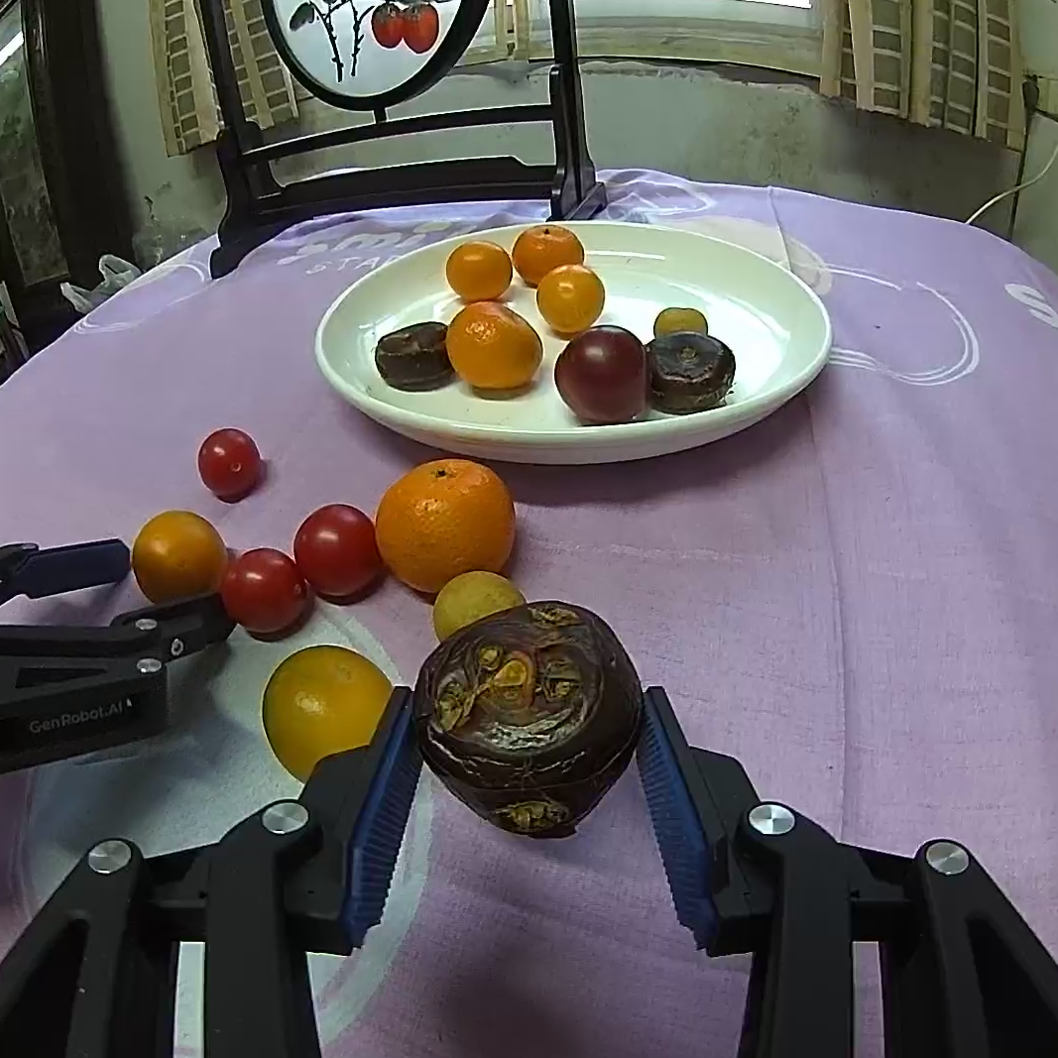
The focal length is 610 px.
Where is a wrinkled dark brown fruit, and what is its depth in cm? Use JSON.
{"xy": [529, 727], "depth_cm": 10.1}
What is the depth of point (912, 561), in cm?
18.9
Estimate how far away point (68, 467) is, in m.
0.29
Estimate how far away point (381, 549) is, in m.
0.20
